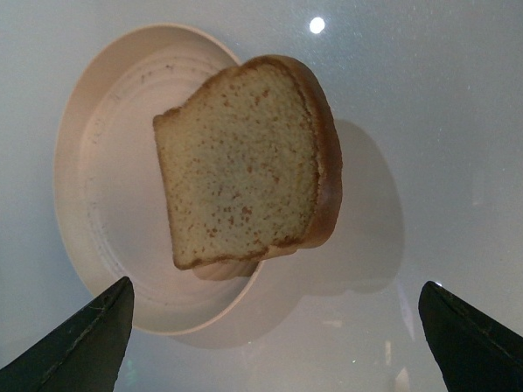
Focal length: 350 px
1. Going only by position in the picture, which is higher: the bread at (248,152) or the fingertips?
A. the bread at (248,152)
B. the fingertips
A
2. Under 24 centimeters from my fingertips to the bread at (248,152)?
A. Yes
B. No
A
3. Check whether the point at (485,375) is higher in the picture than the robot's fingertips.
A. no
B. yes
A
